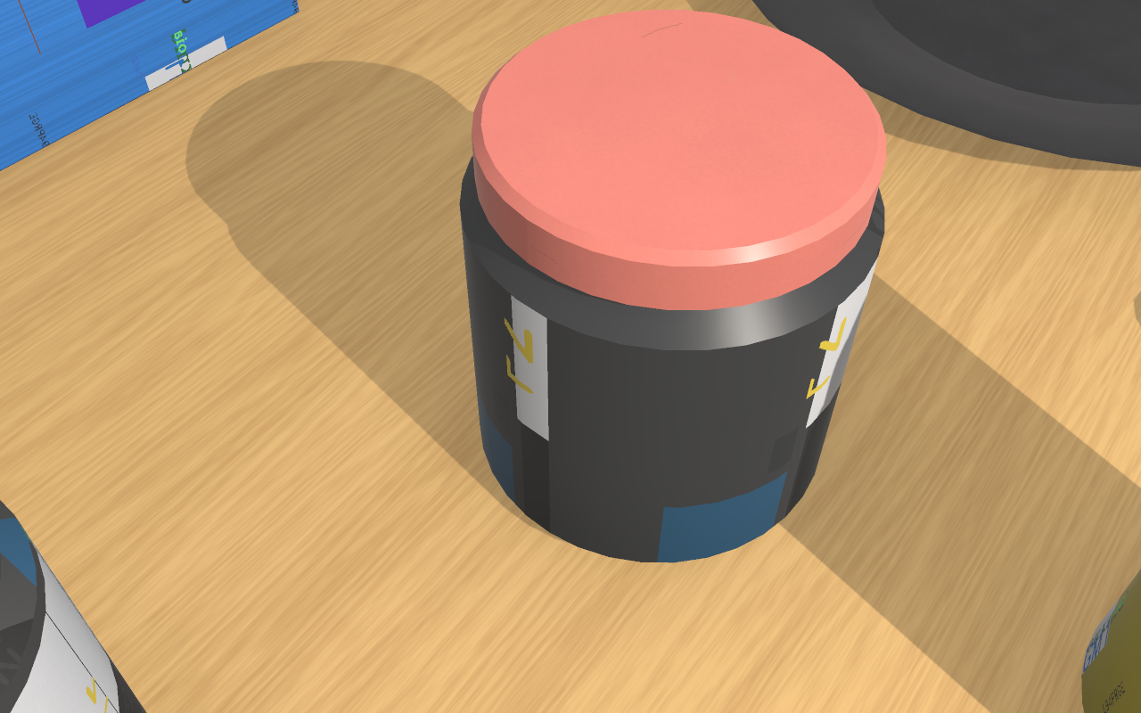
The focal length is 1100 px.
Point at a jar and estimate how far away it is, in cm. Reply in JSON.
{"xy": [666, 275], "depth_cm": 19.5}
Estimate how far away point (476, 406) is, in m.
0.299
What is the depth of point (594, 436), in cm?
22.9
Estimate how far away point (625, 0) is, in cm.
43.6
